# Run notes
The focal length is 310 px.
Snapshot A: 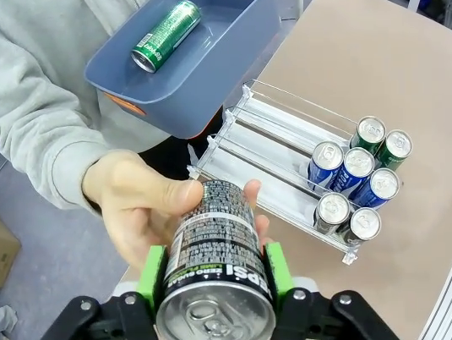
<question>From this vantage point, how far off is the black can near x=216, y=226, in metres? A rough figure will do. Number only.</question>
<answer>0.14</answer>
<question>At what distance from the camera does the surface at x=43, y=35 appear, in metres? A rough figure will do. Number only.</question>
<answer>0.36</answer>
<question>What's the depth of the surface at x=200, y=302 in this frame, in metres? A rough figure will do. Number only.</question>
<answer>0.11</answer>
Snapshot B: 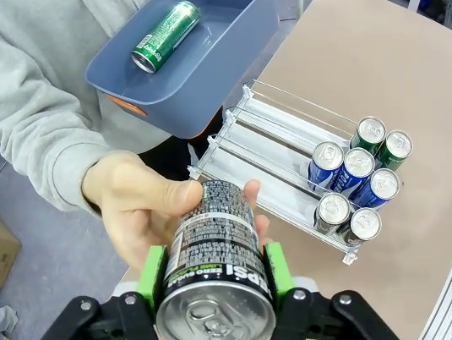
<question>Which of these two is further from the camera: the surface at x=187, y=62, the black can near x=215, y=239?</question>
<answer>surface at x=187, y=62</answer>
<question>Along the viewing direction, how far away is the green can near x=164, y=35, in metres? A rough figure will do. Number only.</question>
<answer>0.44</answer>
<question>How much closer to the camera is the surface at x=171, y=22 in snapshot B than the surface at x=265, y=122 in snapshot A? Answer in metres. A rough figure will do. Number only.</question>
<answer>0.22</answer>
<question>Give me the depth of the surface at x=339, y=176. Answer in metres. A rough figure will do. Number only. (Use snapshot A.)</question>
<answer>0.51</answer>
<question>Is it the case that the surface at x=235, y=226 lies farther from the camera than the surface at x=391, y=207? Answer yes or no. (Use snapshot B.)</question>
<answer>no</answer>
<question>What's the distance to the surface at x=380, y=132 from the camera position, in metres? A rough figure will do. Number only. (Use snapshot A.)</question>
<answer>0.47</answer>
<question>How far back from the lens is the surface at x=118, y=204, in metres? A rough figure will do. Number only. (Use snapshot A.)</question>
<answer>0.24</answer>
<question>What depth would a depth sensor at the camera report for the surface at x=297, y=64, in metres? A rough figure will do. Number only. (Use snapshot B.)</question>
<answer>0.72</answer>
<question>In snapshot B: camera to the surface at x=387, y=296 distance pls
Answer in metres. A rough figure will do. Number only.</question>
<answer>0.50</answer>
